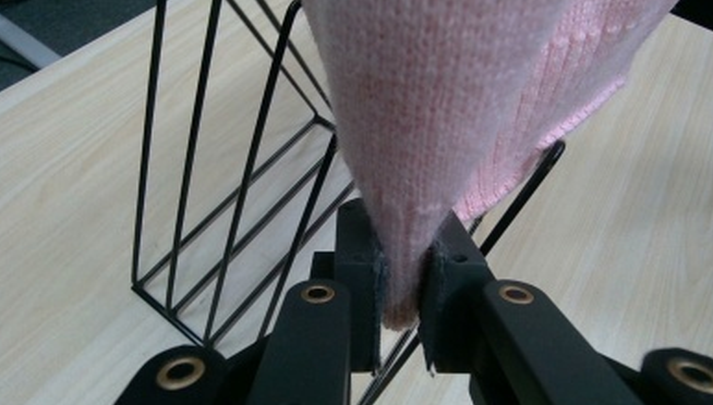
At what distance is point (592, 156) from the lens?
1.171 feet

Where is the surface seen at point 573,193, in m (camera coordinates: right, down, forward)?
(0.181, -0.008, 0.333)

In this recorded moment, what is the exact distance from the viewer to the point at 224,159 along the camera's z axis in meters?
0.319

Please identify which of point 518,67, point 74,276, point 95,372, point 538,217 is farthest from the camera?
point 538,217

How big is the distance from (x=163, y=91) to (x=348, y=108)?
340mm

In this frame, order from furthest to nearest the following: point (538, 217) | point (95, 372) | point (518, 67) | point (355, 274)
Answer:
1. point (538, 217)
2. point (95, 372)
3. point (355, 274)
4. point (518, 67)

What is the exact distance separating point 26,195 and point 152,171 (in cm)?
8.6

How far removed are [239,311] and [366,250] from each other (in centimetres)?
19.9

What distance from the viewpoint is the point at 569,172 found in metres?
0.345

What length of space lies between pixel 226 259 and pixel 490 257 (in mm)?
190

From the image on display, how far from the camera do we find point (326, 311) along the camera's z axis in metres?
0.068

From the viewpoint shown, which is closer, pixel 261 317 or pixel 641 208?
pixel 261 317

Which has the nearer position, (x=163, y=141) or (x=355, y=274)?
(x=355, y=274)

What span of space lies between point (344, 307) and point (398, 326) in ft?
0.131

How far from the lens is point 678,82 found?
423 millimetres

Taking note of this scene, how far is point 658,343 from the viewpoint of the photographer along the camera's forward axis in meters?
0.274

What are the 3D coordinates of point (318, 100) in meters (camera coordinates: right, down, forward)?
(-0.034, -0.091, 0.361)

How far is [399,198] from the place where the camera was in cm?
7.5

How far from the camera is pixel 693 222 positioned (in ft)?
1.081

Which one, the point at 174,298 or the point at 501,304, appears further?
the point at 174,298

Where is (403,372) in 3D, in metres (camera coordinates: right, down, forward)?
(0.029, 0.106, 0.248)

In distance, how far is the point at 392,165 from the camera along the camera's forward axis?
7.0 centimetres

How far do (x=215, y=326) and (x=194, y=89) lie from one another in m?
0.213
